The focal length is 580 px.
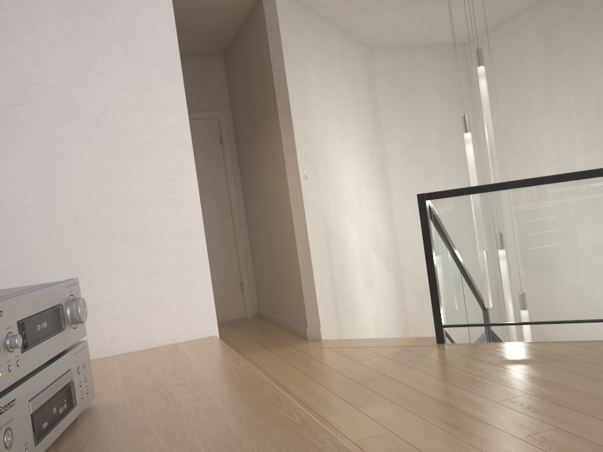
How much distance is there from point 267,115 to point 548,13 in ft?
9.82

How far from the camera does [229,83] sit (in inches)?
227

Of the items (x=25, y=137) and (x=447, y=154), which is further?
(x=447, y=154)

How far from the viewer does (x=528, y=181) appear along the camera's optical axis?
3523 mm

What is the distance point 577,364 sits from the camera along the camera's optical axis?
3033mm

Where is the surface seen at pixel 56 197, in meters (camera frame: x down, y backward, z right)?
(-0.05, -1.08, -0.46)

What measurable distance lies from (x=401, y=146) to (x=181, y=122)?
5.54 m

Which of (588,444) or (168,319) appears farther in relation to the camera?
(588,444)

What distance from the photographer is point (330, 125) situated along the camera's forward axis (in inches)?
199

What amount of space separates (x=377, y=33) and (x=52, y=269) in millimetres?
5377

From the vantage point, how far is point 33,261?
3.50ft

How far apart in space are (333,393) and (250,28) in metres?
3.16

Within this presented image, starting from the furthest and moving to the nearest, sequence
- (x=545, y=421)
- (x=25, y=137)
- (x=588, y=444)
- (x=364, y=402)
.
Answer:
(x=364, y=402) > (x=545, y=421) > (x=588, y=444) > (x=25, y=137)

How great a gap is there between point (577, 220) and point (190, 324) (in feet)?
9.70

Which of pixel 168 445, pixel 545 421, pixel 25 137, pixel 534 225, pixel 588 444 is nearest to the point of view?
pixel 168 445

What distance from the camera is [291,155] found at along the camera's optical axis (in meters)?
4.42

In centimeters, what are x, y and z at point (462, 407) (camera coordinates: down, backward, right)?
(83, -264, 73)

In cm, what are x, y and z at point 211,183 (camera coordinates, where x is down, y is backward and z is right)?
(-42, -578, -91)

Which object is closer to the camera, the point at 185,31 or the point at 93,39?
the point at 93,39

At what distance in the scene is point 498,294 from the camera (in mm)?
3670

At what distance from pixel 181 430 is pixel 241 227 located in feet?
17.2

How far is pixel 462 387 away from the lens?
292cm

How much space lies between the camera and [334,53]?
5.37 metres
